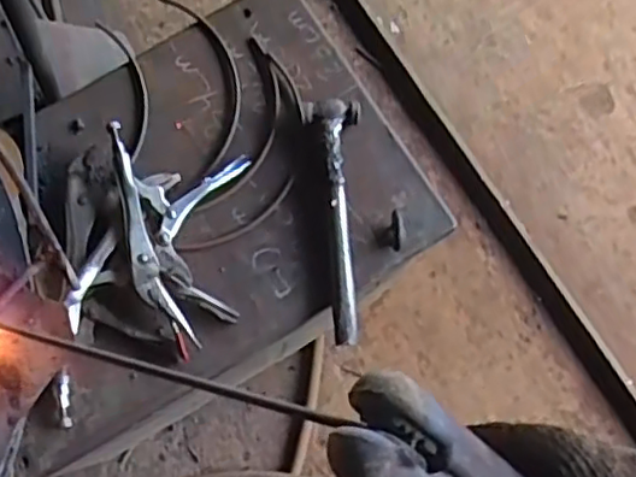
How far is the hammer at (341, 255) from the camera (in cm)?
73.4
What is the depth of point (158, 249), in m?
0.713
